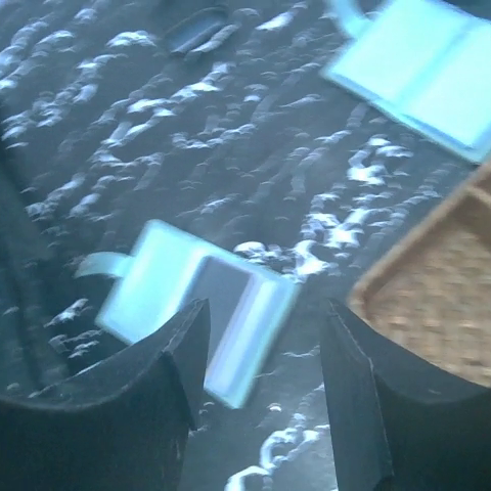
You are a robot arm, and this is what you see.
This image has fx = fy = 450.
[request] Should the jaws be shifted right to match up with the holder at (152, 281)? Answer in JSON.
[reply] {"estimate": false}
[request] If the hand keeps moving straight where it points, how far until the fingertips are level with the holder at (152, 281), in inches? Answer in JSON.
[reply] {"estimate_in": 6}
